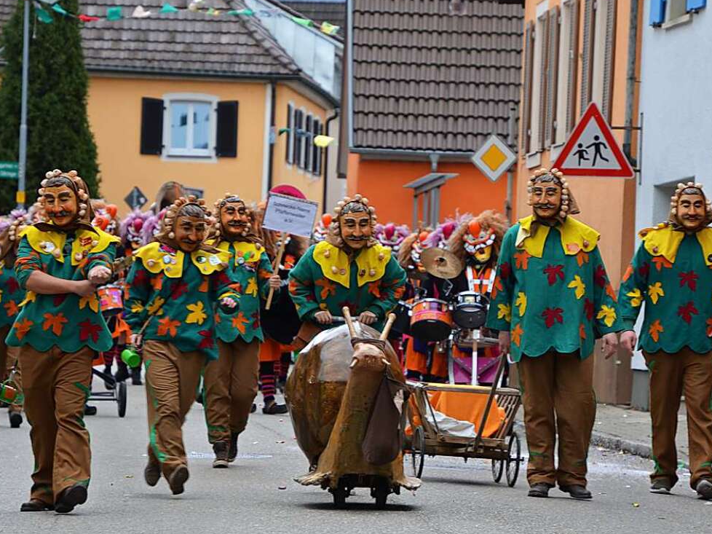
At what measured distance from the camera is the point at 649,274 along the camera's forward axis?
1237 cm

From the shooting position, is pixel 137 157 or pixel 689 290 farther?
pixel 137 157

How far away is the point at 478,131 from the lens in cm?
3666

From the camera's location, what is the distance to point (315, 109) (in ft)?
205

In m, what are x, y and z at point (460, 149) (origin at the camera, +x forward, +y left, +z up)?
(36.25, -1.97, 2.21)

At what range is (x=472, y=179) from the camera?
37.3 m

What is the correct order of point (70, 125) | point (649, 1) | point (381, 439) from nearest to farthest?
point (381, 439)
point (649, 1)
point (70, 125)

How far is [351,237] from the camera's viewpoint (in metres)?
12.1

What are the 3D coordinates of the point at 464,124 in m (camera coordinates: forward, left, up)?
(36.60, -2.07, 2.72)

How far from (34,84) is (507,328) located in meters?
40.9

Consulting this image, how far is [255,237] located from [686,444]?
4.00 m

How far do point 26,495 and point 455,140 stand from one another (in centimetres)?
2590

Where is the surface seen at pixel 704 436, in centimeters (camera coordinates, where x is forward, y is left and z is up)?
(1207, -219, -107)

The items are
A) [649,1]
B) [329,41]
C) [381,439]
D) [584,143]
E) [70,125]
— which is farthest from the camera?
[329,41]

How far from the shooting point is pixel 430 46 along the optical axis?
3713 cm

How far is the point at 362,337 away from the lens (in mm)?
10289

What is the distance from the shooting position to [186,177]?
57408 mm

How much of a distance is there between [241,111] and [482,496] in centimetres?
4632

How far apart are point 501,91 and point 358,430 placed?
27.4 m

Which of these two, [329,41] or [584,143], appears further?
[329,41]

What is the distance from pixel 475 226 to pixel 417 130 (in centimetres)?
2088

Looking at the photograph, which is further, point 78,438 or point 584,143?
point 584,143

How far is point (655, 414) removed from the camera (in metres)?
12.4
